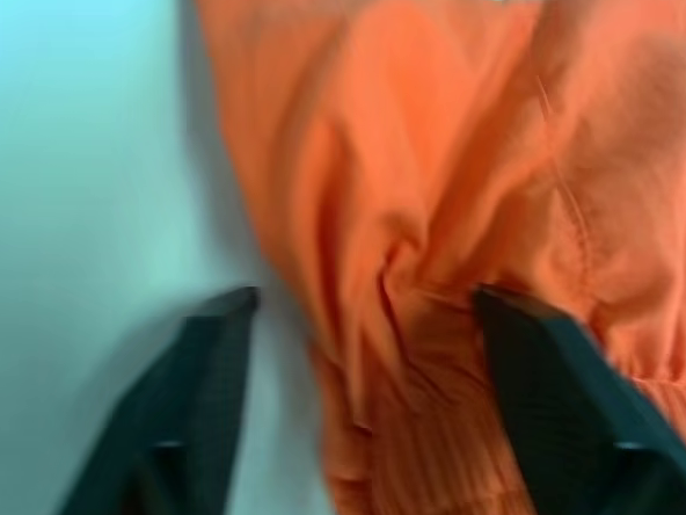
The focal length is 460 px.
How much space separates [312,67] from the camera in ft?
0.280

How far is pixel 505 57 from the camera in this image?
0.111 meters

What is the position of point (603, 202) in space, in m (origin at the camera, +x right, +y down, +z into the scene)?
(0.058, -0.012, 0.104)

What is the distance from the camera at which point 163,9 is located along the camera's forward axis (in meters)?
0.102

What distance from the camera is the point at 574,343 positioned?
0.072 meters

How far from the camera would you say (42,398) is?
3.21 inches

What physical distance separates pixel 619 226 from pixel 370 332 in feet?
0.200

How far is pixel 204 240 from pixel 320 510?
2.58 inches

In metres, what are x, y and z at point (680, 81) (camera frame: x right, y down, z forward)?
(0.080, -0.041, 0.110)

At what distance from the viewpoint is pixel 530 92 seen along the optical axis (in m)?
0.108

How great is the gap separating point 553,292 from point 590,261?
12 millimetres

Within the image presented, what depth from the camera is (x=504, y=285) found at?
10.0 centimetres

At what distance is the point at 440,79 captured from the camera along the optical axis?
0.101 m

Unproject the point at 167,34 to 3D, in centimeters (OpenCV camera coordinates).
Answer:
(-4.0, -5.0, 10.2)

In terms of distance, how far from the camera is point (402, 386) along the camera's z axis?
96mm

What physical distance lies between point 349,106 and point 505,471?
7.5 cm

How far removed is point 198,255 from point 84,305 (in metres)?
0.024

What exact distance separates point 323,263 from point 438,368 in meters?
0.034
